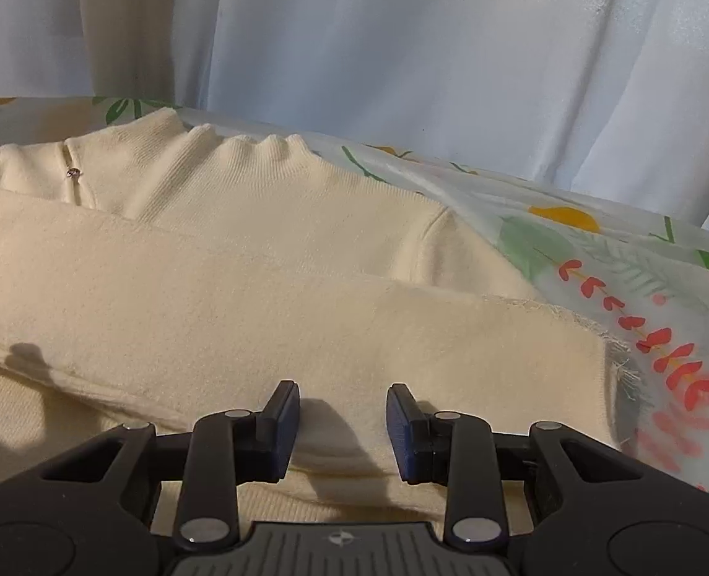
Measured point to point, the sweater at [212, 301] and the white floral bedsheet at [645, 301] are 25.4 centimeters apart.
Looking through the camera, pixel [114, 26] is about 35.1 centimeters away.
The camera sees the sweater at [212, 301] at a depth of 19.2 centimeters.
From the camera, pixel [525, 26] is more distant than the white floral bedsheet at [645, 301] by 6.5 centimeters.
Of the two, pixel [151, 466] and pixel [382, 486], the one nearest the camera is pixel [151, 466].
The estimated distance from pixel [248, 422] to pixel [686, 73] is 42.1 centimeters.
